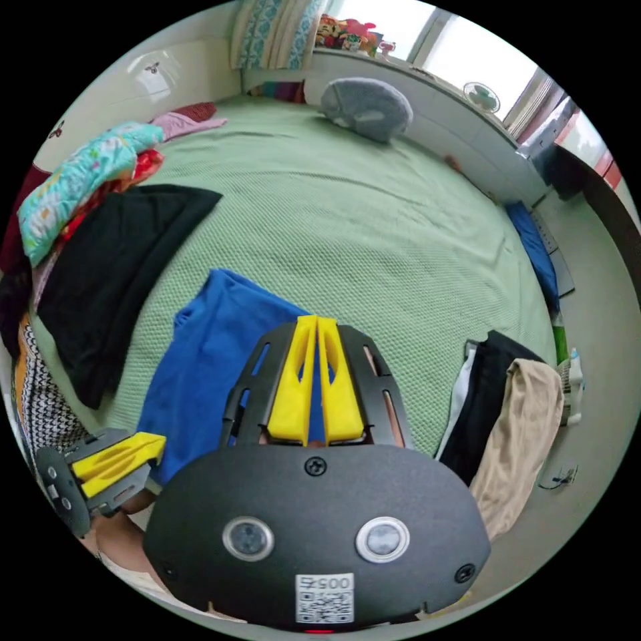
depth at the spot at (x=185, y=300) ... 0.240m
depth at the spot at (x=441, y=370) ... 0.280m
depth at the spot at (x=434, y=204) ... 0.485m
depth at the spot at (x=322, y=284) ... 0.295m
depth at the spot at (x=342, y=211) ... 0.355m
